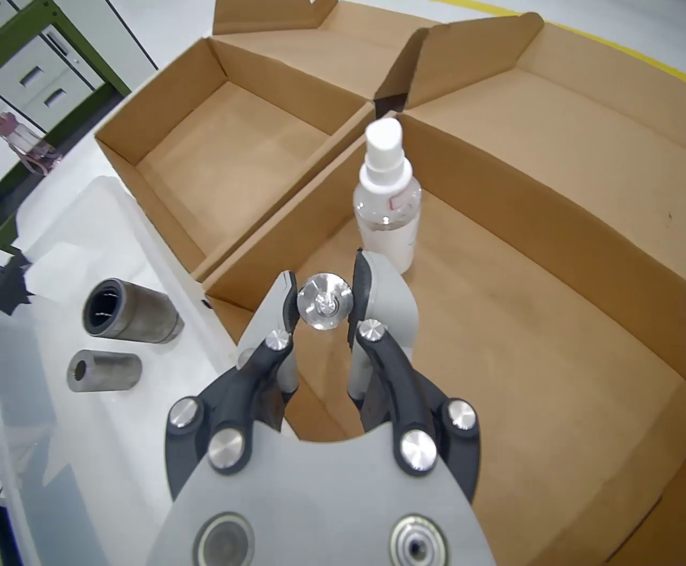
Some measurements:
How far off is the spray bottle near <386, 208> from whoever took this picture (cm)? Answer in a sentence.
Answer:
The distance between the lens and the spray bottle near <386, 208> is 13.1 cm.
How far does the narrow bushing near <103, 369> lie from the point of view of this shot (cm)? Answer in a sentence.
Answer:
The distance from the camera to the narrow bushing near <103, 369> is 22.6 cm.
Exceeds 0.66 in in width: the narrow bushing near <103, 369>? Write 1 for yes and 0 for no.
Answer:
1
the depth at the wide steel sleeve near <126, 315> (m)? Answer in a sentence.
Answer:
The z-distance from the camera to the wide steel sleeve near <126, 315> is 0.209 m.
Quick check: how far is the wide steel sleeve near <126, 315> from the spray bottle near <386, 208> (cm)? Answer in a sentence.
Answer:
The estimated distance from the spray bottle near <386, 208> to the wide steel sleeve near <126, 315> is 22.6 cm.
